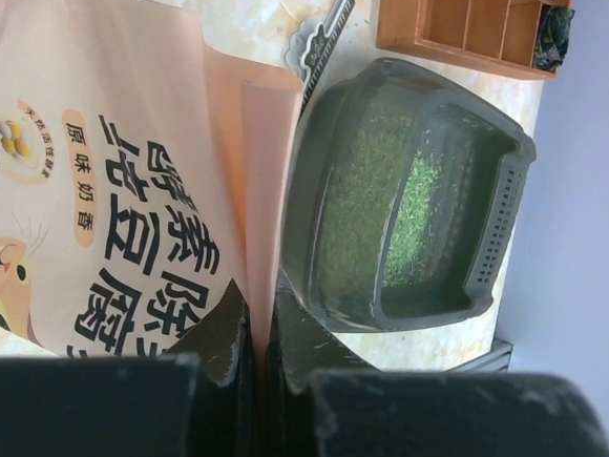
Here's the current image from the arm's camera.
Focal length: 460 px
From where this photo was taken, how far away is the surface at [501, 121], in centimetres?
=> Its depth is about 51.0 centimetres.
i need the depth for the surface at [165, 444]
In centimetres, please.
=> Looks like 3.2 centimetres.
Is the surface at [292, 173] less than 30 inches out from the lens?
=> Yes
